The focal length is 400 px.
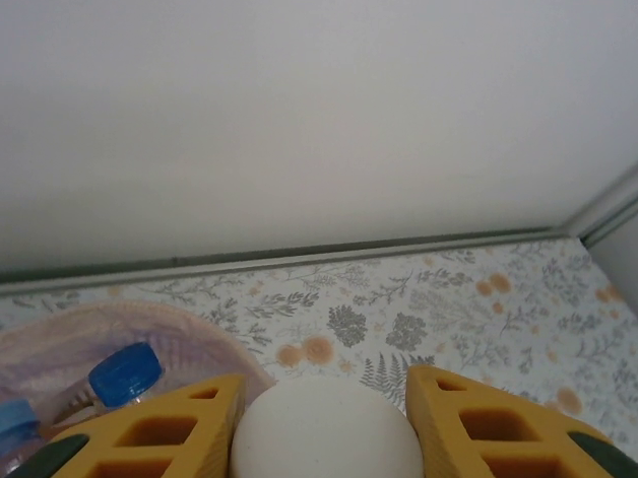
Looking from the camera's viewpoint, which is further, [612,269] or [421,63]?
[612,269]

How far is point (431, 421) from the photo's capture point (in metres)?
0.068

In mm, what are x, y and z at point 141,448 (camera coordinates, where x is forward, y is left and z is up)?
(60, 27, -32)

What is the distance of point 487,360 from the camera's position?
59.2 centimetres

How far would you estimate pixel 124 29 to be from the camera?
1.035 feet

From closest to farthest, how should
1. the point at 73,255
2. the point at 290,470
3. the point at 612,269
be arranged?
the point at 290,470
the point at 73,255
the point at 612,269

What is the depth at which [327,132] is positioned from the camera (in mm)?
469

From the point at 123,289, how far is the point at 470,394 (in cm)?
51.3

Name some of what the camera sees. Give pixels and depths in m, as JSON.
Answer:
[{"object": "likely bottle", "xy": [326, 438], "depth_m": 0.072}]

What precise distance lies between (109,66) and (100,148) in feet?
0.310

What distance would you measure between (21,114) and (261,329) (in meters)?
0.345

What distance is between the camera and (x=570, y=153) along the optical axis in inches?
26.08

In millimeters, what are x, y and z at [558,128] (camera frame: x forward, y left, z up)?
(593, -356, 165)

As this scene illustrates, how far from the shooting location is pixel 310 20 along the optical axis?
0.352 meters

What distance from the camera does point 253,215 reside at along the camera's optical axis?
1.827ft

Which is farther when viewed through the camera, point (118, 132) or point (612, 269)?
point (612, 269)

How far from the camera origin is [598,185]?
0.785 meters

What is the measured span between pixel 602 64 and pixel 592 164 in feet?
0.857
